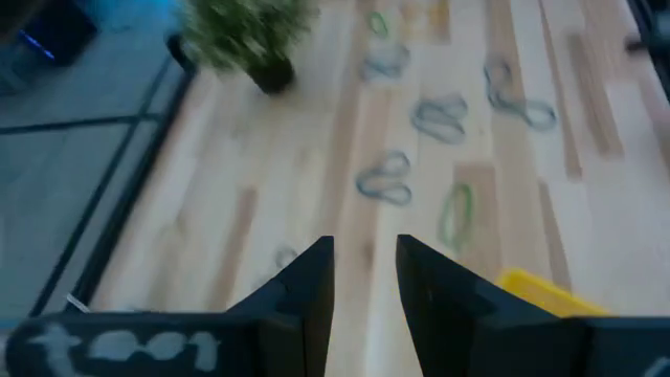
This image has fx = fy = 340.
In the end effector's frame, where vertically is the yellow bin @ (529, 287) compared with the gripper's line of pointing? 11.9 centimetres down.
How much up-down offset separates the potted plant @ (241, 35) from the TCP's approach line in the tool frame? 9.8 centimetres up.
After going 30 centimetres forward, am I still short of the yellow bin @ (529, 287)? Nope.
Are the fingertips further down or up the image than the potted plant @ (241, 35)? Down.
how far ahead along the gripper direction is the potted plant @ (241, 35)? About 38.5 centimetres.
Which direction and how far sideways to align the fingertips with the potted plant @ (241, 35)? 13.7 centimetres left.
